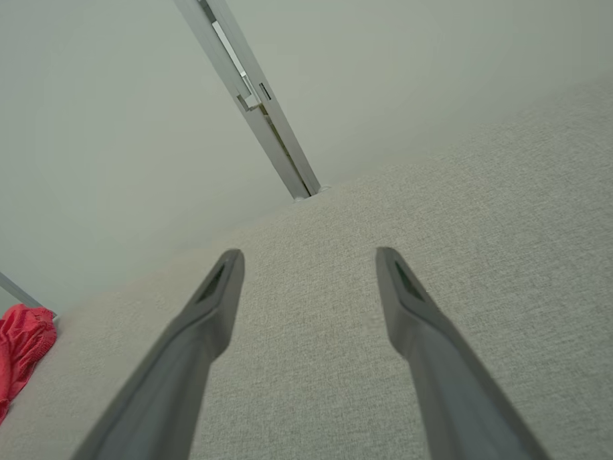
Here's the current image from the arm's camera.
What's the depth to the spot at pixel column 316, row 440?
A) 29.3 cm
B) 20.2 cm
B
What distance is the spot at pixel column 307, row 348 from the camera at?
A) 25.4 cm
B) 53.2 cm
A
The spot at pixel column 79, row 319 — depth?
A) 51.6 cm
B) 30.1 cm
A
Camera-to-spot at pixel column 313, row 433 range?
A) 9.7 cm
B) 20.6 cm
B
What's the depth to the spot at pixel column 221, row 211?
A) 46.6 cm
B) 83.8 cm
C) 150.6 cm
B
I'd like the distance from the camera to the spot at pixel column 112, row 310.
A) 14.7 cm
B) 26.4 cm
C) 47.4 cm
C
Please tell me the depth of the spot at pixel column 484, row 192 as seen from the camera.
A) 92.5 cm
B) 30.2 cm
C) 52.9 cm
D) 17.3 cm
B
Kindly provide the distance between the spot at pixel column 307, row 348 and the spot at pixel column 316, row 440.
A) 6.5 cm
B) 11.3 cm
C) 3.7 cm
A
